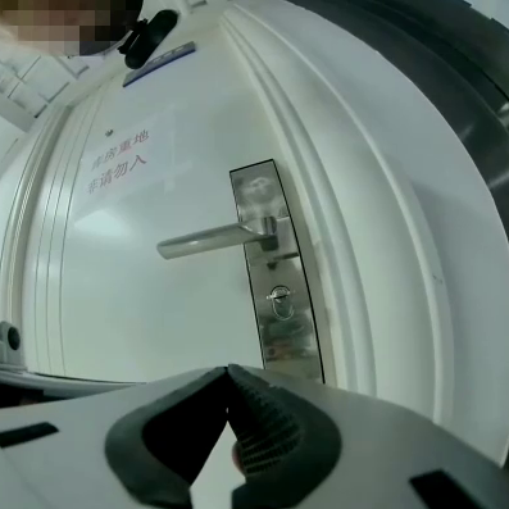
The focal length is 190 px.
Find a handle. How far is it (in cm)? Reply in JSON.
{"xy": [263, 227], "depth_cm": 18.1}
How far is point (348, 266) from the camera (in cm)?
17.3
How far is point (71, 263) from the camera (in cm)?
35.5
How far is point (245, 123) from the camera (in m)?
0.28
